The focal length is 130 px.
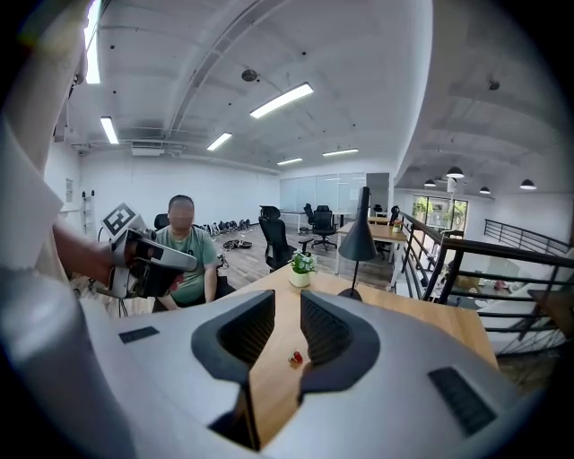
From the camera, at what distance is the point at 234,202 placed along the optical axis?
525.4cm

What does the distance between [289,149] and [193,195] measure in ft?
14.254

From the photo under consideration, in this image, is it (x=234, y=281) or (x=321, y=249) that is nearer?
(x=234, y=281)

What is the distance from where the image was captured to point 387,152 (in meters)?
3.699

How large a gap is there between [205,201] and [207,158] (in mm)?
1541

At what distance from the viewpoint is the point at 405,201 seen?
485.9 centimetres

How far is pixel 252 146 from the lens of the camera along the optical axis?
16.753ft

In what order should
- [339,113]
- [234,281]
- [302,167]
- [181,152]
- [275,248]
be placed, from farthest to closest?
[302,167] > [181,152] > [339,113] > [234,281] > [275,248]

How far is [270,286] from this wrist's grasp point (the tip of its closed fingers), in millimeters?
662

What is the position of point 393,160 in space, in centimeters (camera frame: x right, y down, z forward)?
(360.6, -224.5, 366.2)

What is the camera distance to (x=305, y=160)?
5.681 meters

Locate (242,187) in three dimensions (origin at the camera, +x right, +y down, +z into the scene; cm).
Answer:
(-193.8, -164.7, 547.6)

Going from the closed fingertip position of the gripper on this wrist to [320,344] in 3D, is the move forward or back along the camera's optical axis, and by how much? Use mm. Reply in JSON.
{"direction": "back", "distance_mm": 30}

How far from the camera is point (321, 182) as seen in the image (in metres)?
5.505

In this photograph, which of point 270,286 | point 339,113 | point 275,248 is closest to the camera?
point 270,286

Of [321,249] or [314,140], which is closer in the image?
[321,249]

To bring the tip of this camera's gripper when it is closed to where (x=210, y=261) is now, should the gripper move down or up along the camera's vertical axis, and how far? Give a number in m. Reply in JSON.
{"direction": "down", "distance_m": 0.214}

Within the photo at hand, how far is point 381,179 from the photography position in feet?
13.727

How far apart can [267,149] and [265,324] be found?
6.483 m

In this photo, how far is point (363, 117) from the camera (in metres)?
2.890

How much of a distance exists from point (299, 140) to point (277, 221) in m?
4.613

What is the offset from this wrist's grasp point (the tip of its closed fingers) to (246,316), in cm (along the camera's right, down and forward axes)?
(-1.7, 0.0, -3.8)

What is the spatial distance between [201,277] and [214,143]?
11.983 ft

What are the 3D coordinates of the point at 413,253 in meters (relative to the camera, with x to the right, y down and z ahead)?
(1.717, 0.371, 1.443)

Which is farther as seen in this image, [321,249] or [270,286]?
[321,249]

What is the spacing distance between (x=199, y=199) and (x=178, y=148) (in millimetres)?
1824

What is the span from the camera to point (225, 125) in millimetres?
3338
